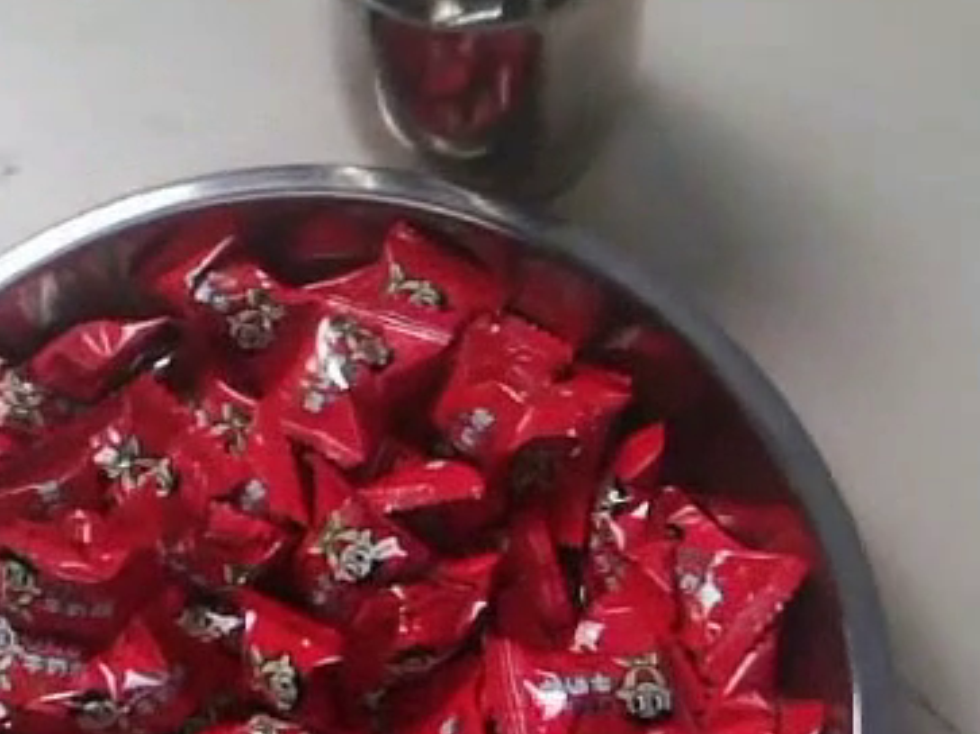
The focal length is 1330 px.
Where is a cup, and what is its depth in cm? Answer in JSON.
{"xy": [484, 68], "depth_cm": 27.1}
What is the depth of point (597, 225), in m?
0.331
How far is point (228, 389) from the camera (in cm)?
30.5
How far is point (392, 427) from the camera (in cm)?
29.5
